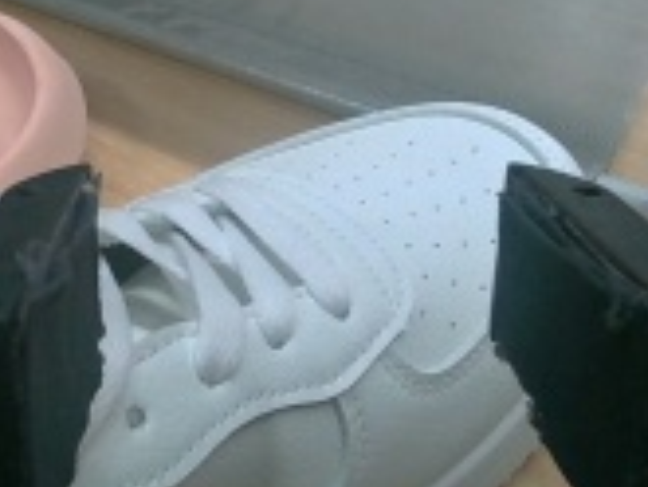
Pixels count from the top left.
* **the point at (76, 276) to the white sneaker seen at (320, 300) dist:** 3.1 in
* **the white sneaker seen at (320, 300) z-depth:** 6.3 in
* **the point at (528, 327) depth value:** 3.8 in
* **depth to the point at (29, 155):** 9.6 in
* **greater camera distance (the point at (76, 276), the point at (324, 355)):** The point at (324, 355)
* **farther of the point at (320, 49) and the point at (312, 465):** The point at (320, 49)
